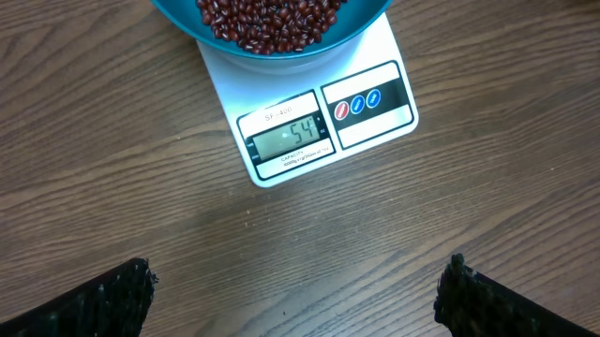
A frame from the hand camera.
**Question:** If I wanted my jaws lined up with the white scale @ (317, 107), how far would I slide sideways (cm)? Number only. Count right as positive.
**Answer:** +1.3

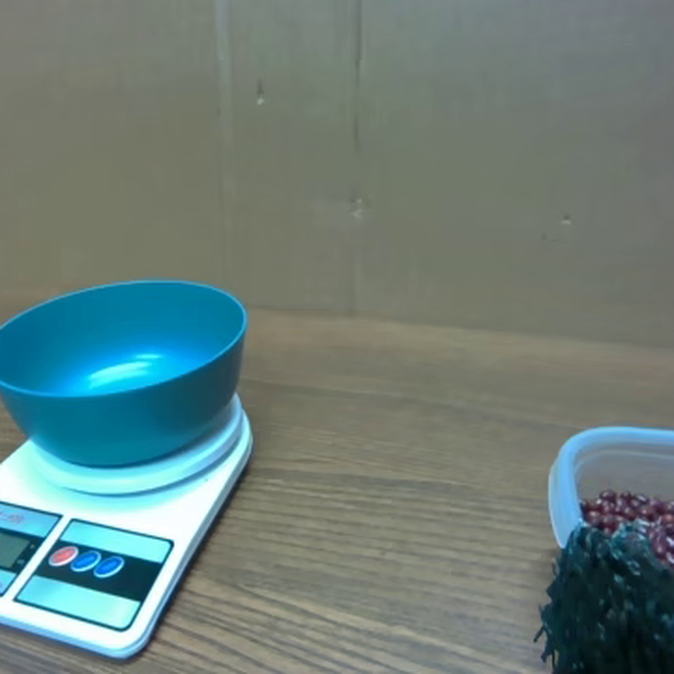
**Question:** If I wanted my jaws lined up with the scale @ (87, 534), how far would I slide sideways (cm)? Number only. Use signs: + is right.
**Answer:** -10.2

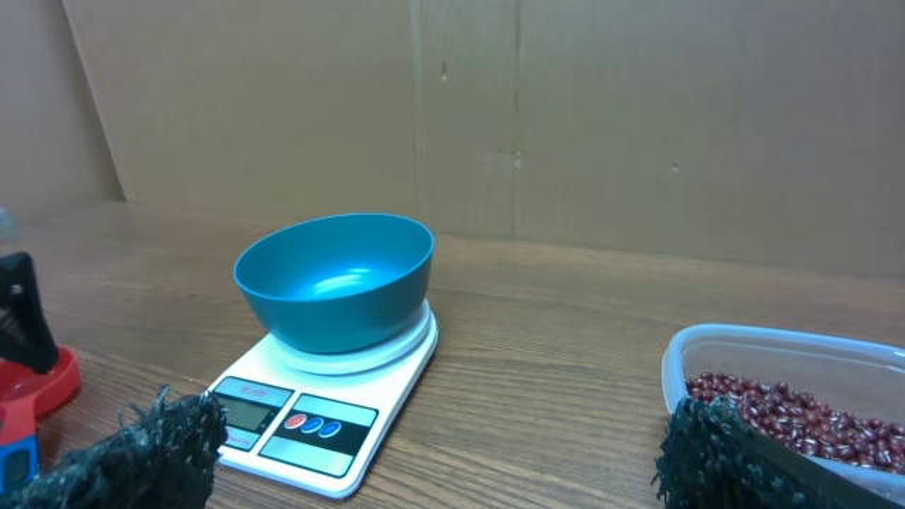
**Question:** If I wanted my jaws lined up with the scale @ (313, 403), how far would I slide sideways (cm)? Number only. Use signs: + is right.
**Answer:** -10.2

